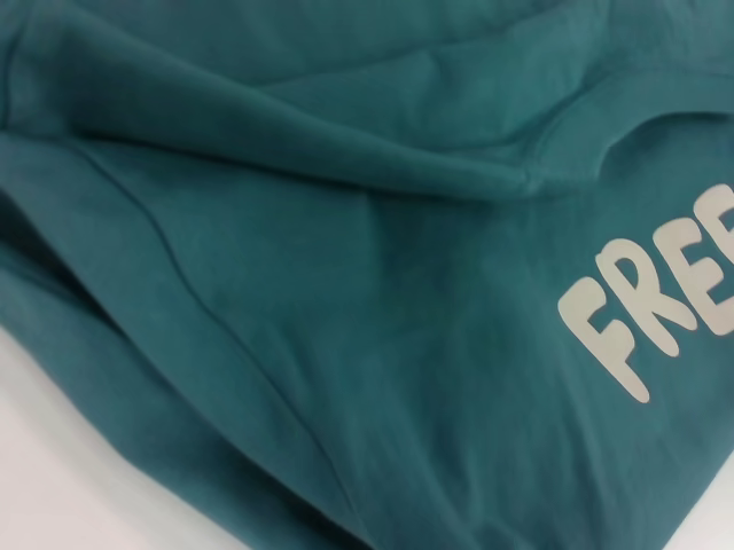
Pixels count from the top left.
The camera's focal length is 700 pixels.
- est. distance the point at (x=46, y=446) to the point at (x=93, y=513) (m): 0.02
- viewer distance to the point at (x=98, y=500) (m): 0.18
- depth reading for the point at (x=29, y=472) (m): 0.18
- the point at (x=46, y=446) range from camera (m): 0.18
